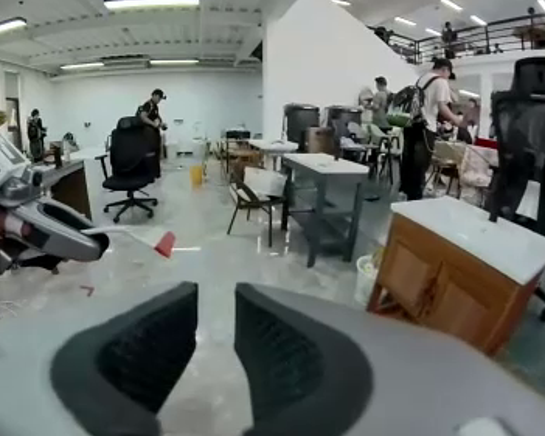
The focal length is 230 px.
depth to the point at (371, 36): 393 centimetres
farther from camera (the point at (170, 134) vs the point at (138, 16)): the point at (170, 134)
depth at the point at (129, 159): 226 centimetres
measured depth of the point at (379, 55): 417 centimetres
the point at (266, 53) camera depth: 304 centimetres
